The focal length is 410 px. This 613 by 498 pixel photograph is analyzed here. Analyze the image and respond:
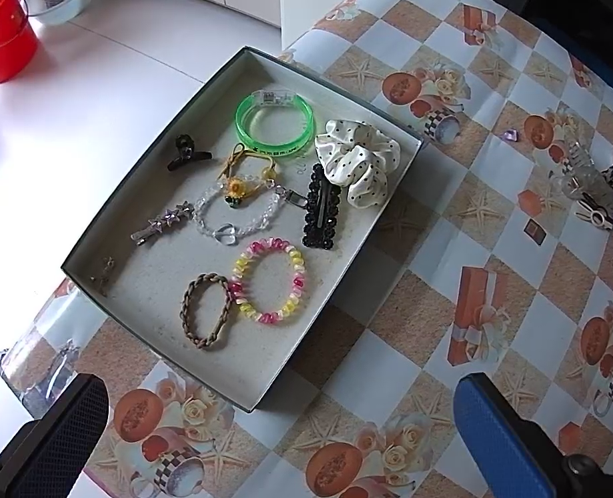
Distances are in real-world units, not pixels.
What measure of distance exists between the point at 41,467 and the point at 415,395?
1.042ft

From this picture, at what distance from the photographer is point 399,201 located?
0.388 metres

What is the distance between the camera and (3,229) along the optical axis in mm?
946

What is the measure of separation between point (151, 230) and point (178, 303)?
0.071m

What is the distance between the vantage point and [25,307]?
2.913 feet

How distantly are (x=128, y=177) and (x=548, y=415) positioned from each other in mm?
461

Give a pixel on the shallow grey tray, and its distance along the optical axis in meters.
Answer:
(131, 233), 0.361 meters

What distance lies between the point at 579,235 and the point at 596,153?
133mm

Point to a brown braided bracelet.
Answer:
(209, 310)

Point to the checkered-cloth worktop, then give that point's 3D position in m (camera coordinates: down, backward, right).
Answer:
[491,273], at (0.023, -0.370, 0.179)

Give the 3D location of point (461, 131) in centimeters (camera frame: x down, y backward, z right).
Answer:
(-12.9, -41.8, 17.2)

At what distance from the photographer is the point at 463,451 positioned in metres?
0.319

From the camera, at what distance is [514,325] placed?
35.5cm

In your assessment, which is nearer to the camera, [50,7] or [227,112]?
[227,112]

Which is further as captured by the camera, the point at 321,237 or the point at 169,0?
the point at 169,0

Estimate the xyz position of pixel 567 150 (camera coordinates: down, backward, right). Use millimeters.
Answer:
(-122, -420, 322)

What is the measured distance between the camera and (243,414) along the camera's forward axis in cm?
32.5

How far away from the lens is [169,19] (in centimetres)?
117.1

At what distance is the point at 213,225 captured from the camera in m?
0.366

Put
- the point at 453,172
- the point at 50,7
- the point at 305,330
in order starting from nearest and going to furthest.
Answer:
the point at 305,330 < the point at 453,172 < the point at 50,7

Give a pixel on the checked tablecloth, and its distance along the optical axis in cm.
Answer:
(504, 313), 35.8 cm
